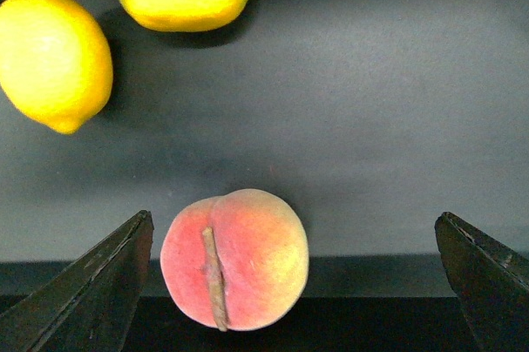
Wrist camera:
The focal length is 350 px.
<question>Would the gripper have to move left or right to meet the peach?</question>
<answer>left</answer>
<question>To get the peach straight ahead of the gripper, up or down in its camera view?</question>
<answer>down</answer>
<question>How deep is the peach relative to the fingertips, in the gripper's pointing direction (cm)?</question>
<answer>4.5 centimeters</answer>
